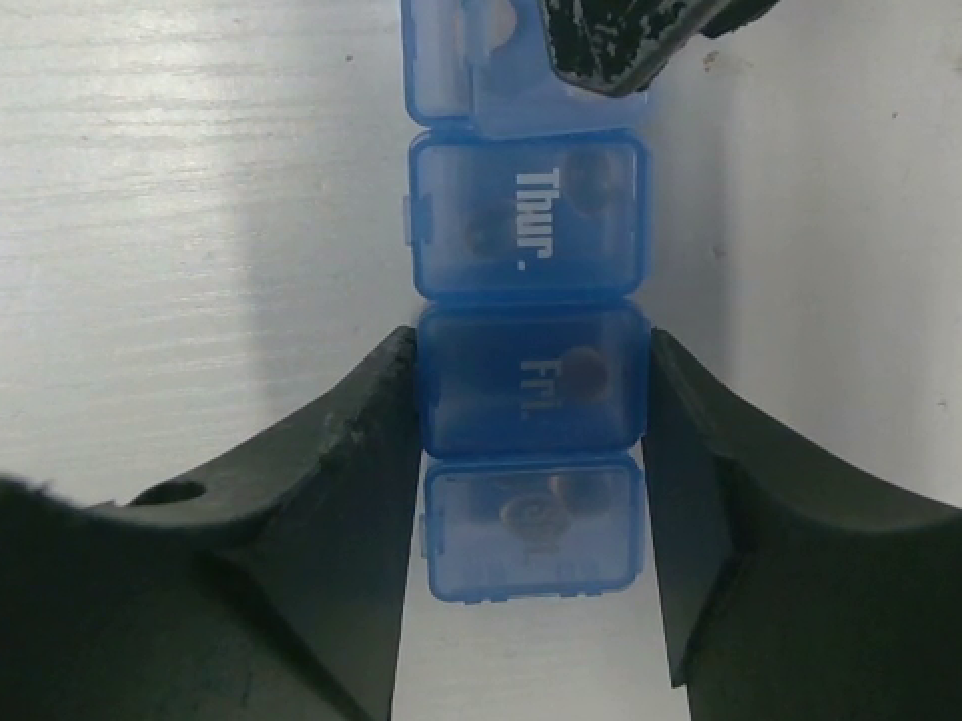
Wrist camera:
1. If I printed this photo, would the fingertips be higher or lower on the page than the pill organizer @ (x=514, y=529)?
Higher.
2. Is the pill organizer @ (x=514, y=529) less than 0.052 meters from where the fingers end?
Yep.
